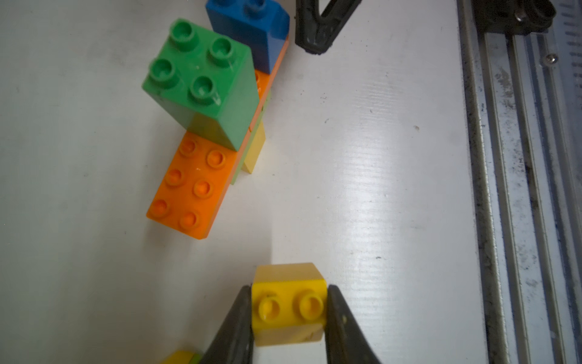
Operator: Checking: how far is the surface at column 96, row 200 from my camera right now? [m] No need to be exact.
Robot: 0.16
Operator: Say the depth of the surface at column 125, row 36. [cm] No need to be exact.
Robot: 18
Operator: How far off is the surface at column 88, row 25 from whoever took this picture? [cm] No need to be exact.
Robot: 18
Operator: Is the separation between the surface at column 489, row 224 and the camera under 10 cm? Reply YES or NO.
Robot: NO
